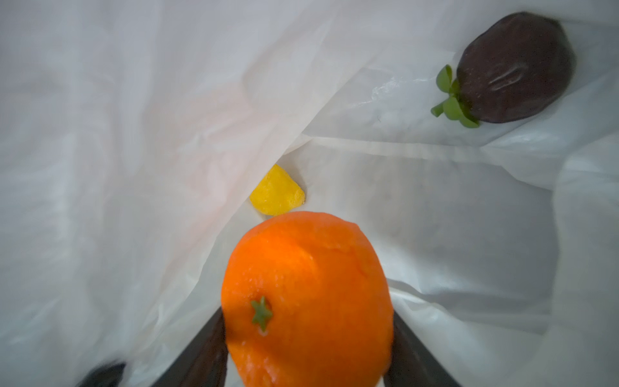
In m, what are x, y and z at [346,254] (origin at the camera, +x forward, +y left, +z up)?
(0.076, -0.014, -0.021)

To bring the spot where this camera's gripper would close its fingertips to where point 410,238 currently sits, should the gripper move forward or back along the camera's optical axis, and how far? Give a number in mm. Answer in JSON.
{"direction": "forward", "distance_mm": 89}

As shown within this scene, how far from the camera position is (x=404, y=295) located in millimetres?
177

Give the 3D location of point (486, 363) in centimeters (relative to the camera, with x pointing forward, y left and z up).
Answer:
(14.4, -12.1, -10.8)

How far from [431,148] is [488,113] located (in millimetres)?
50

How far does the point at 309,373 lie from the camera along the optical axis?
66 mm

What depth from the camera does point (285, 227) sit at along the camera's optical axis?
0.08m

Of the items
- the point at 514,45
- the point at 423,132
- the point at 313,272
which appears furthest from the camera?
the point at 423,132

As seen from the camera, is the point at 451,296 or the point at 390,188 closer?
the point at 451,296

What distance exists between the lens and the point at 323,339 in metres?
0.07

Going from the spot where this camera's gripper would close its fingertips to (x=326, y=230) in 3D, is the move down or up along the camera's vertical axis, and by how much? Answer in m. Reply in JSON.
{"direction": "up", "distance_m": 0.037}

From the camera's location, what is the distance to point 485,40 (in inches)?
5.45

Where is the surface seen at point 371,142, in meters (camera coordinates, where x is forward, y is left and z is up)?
(0.217, -0.067, 0.046)

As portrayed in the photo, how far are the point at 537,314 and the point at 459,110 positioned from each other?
133 millimetres

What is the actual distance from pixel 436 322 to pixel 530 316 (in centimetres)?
5.5

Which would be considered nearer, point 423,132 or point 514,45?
point 514,45

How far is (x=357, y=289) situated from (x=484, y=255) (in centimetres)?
14.0

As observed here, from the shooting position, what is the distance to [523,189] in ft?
0.49

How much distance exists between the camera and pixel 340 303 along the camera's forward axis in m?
0.07

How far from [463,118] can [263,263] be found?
0.546 ft

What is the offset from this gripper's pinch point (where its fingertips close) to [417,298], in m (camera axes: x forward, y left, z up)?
(0.078, -0.090, -0.029)

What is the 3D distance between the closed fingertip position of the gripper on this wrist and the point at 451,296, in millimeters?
131

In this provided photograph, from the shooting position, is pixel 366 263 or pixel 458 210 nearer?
pixel 366 263

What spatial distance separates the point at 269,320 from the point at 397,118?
0.649 ft

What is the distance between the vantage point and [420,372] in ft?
0.20

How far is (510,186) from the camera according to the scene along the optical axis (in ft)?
0.51

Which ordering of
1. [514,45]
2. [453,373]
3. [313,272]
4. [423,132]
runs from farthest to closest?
[423,132] → [453,373] → [514,45] → [313,272]
